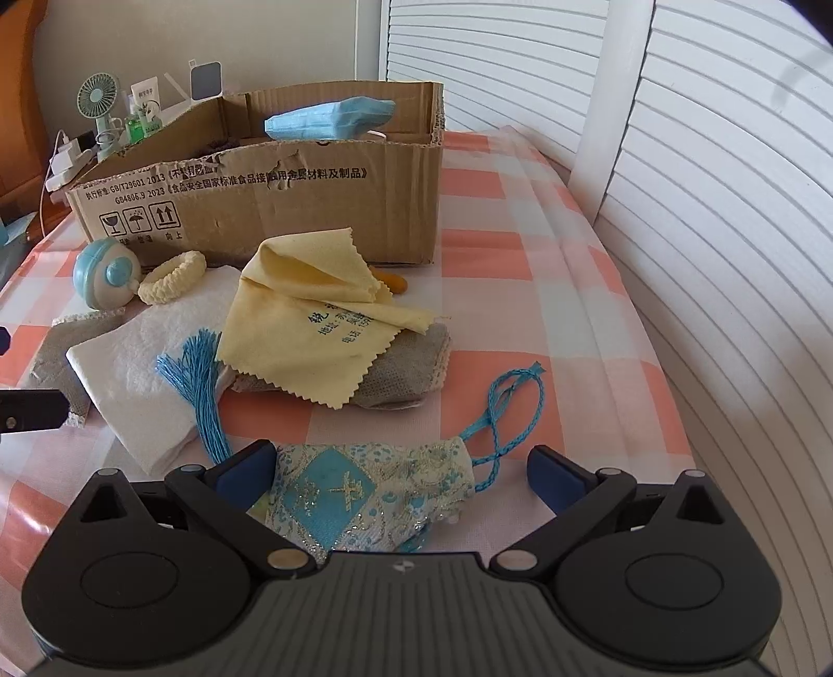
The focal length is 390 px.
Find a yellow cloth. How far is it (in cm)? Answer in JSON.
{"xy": [311, 318], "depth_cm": 17.4}
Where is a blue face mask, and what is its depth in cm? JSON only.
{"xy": [348, 118], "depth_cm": 24.7}
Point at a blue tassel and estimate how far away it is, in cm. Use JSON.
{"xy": [195, 374], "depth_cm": 15.7}
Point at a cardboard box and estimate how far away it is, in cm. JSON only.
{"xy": [166, 203], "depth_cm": 18.3}
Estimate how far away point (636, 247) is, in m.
0.294
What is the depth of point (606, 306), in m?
0.207
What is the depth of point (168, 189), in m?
0.176
